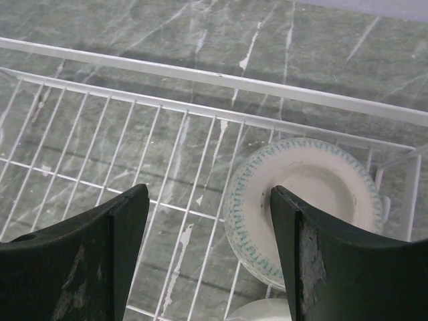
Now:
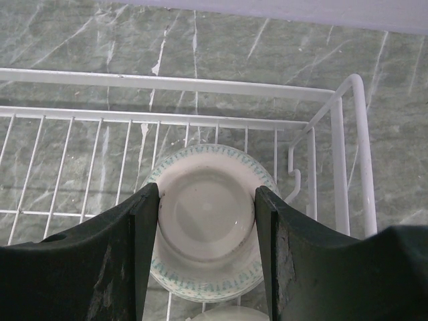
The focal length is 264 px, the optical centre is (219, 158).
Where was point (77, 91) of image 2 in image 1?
[165, 78]
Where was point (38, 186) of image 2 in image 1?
[119, 164]
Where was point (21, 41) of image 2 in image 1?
[121, 23]
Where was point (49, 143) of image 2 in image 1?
[134, 125]
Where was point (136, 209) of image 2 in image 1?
on the gripper
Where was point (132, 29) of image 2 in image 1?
[225, 18]
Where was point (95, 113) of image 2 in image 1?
[182, 105]
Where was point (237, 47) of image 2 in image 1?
[336, 48]
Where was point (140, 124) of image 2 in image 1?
[220, 120]
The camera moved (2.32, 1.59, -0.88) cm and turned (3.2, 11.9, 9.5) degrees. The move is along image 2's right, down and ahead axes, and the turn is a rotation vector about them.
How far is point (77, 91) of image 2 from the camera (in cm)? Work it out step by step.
Same point in image 1: (165, 78)
Lens distortion: small
Without the rotation = (165, 78) rotated by (-3.2, -11.9, -9.5) degrees = (94, 104)
Shift in x = 94 − 77 = 17 px
Pixels from centre = 94 − 219 = -125 px
Depth = (focal length × move right − pixels from centre × move ahead) ÷ shift = (264 × 2.32 − (-125) × (-0.88)) ÷ 17 = (612.48 − 110) ÷ 17 = 502.48 ÷ 17 = 29.6 cm
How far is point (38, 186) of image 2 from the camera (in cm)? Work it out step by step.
Same point in image 1: (119, 164)
Lens distortion: small
Without the rotation = (119, 164) rotated by (-3.2, -11.9, -9.5) degrees = (53, 203)
Shift in y = 203 − 186 = 17 px
Pixels from centre = 203 − 158 = 45 px
Depth = (focal length × move down − pixels from centre × move ahead) ÷ shift = (264 × 1.59 − 45 × (-0.88)) ÷ 17 = (419.76 − (-39.6)) ÷ 17 = 459.36 ÷ 17 = 27.0 cm
